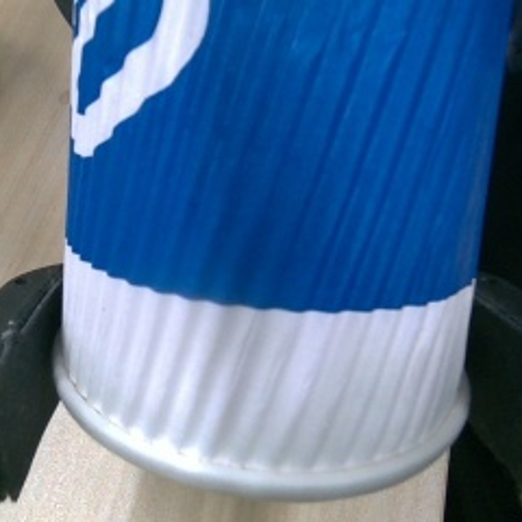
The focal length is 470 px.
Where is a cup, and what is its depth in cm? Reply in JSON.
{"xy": [286, 118], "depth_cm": 4.8}
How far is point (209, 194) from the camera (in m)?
0.052
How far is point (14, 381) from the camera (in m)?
0.071
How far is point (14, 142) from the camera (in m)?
0.172
